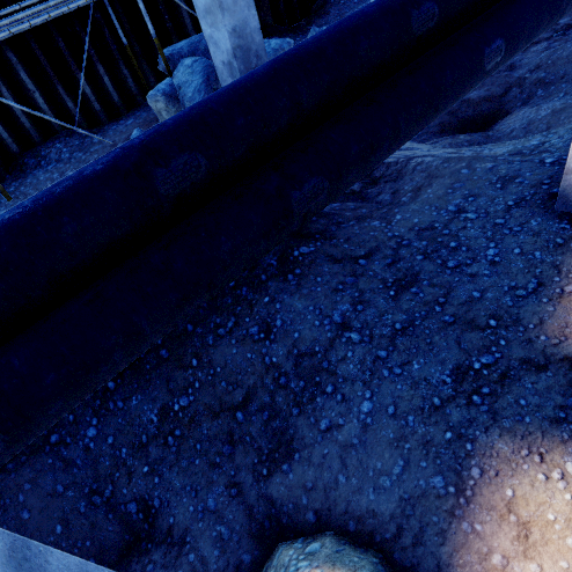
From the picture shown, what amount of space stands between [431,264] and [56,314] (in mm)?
3324

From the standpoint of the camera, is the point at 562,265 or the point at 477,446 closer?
the point at 477,446

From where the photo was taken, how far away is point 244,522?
10.1 ft

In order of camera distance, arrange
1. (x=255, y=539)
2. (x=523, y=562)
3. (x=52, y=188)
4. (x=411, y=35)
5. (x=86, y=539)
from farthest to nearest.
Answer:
(x=411, y=35)
(x=86, y=539)
(x=255, y=539)
(x=52, y=188)
(x=523, y=562)

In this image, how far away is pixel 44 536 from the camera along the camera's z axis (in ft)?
10.4

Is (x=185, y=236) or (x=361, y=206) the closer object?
(x=185, y=236)

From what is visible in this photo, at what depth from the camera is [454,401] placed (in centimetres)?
288

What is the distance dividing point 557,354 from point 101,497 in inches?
164

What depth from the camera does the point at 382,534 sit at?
2.61 m

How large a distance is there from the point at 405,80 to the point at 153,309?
3561 mm

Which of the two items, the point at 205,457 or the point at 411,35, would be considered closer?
the point at 205,457

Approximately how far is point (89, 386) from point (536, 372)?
333 cm

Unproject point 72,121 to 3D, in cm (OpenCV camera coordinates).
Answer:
(-482, -368, 829)

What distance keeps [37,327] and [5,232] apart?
27.0 inches

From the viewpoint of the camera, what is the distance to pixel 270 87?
3320 mm

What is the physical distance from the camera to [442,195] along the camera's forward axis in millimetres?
4496

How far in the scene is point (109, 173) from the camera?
2691 millimetres

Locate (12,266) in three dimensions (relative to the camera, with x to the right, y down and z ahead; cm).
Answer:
(-181, -12, 234)

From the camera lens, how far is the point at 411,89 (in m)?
4.14

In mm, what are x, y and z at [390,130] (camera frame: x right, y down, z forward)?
(1049, -1564, 3970)

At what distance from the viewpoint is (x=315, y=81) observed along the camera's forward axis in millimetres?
3541

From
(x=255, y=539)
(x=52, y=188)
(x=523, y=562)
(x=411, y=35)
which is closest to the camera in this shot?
(x=523, y=562)

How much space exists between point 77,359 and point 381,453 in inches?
93.5
